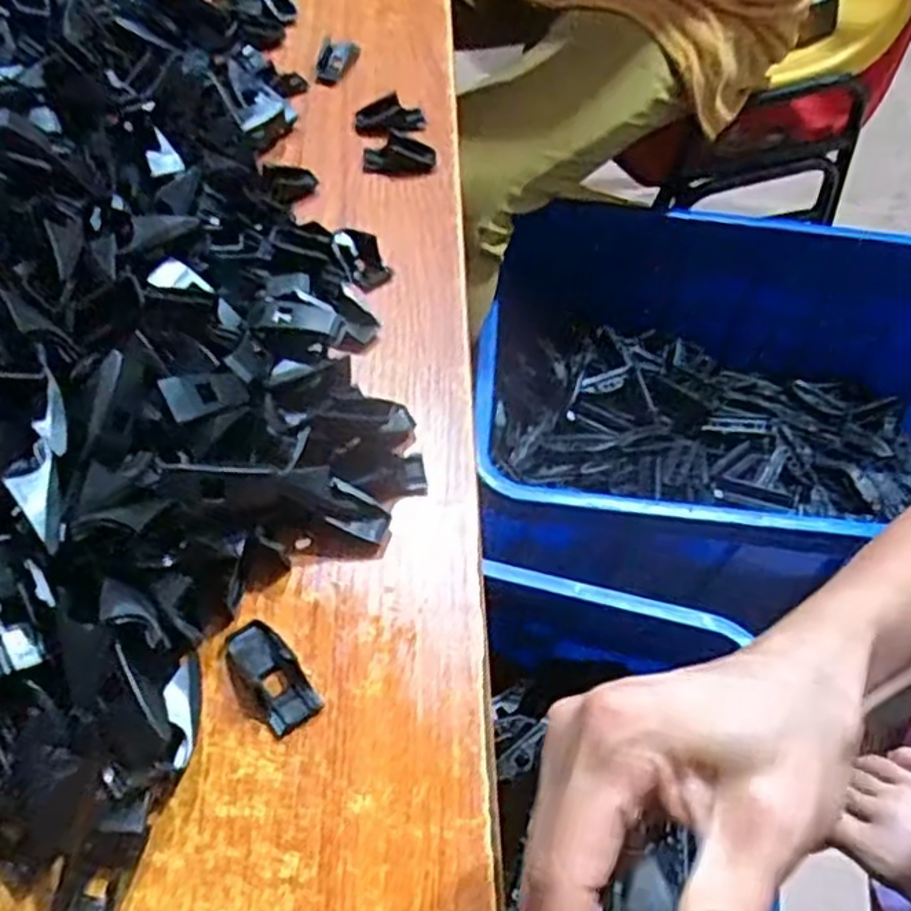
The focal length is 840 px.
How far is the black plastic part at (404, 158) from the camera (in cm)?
47.9
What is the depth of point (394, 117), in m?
0.497
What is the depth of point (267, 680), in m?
0.299
